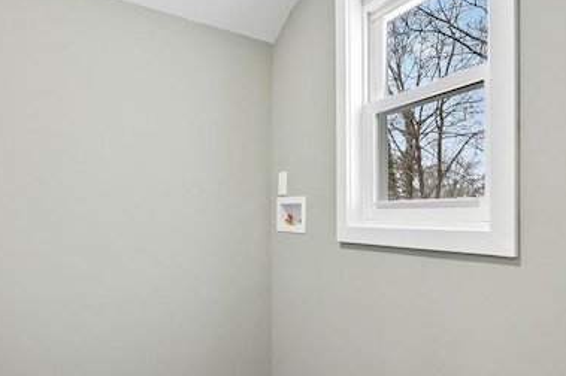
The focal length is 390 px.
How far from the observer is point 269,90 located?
223cm

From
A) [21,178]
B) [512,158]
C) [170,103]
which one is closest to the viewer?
[512,158]

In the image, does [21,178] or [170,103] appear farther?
[170,103]

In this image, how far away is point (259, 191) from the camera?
2.14m

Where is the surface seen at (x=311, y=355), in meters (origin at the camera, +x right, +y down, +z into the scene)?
(0.14, 0.81, 1.79)

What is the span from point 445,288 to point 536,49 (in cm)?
71

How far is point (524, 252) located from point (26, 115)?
5.98 ft

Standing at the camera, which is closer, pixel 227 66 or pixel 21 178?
pixel 21 178

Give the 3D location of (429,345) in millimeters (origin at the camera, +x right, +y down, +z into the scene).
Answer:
(490, 529, 1228)

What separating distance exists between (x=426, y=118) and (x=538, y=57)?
49 centimetres

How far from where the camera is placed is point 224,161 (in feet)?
6.74

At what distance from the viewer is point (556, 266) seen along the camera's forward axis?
92cm

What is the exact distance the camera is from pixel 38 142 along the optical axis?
1.64 meters

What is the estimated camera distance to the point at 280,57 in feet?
7.14

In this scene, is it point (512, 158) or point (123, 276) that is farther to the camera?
point (123, 276)

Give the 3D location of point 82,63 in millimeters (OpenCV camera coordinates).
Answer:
(-839, -512, 1755)

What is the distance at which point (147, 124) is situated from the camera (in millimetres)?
1872

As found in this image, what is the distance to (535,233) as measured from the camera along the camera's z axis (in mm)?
974

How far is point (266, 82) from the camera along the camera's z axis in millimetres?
2220

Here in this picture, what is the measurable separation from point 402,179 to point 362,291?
18.8 inches

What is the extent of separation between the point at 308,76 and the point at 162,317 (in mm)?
1346

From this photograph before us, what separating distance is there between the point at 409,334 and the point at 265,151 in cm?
125

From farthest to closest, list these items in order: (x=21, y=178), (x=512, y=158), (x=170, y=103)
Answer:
(x=170, y=103) → (x=21, y=178) → (x=512, y=158)
